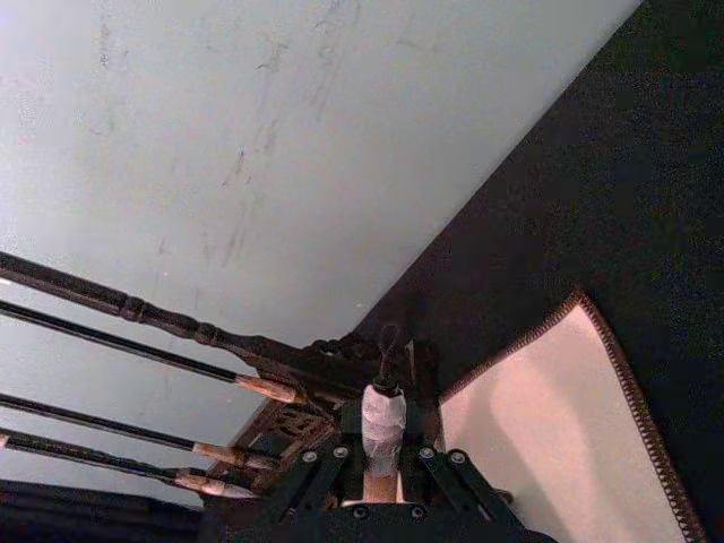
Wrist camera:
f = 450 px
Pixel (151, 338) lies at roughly 544 mm from the camera.
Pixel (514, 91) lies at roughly 313 mm from the camera.
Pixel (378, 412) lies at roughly 145 mm from the camera.
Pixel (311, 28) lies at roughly 286 mm from the camera.
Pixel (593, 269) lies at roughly 227 mm from the camera.
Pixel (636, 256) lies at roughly 207 mm from the camera.
